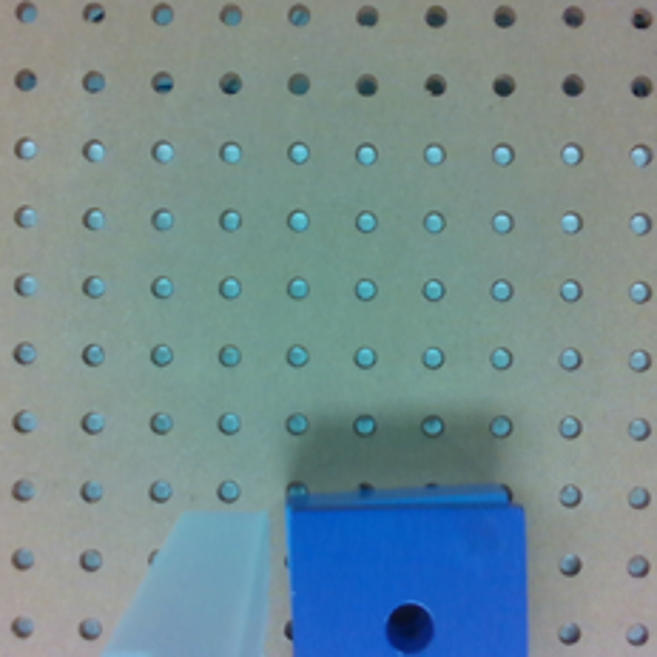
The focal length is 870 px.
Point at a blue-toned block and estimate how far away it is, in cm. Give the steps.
Pixel: (399, 573)
Edge pixels: (291, 571), (524, 571)
Size in pixels = 524 - 291 = 233 px
Real size ≈ 7.9 cm
Depth = focal length × real size / size in pixels = 870 × 7.9 / 233 = 29.5 cm
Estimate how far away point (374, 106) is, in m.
0.327
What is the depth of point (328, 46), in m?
0.326
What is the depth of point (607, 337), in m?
0.327
